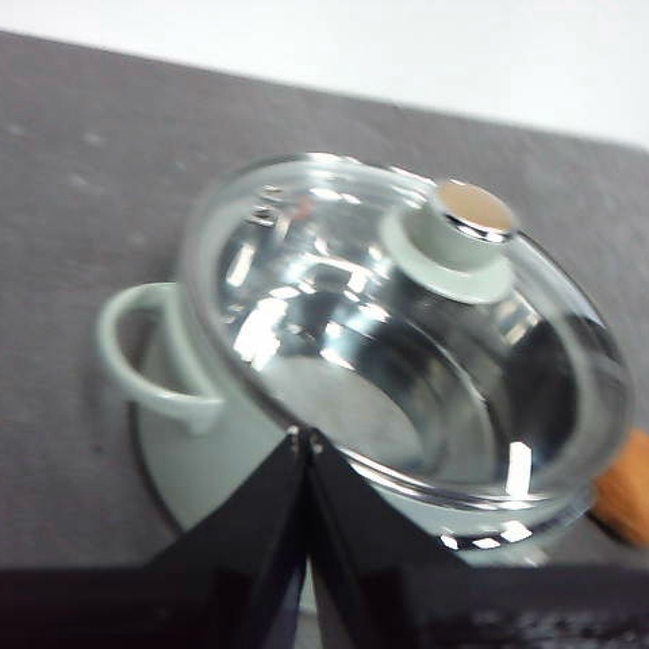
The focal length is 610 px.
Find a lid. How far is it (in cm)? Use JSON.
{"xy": [353, 323], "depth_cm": 42.4}
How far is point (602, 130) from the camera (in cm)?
102.5
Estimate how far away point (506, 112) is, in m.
0.942
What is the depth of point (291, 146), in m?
0.663
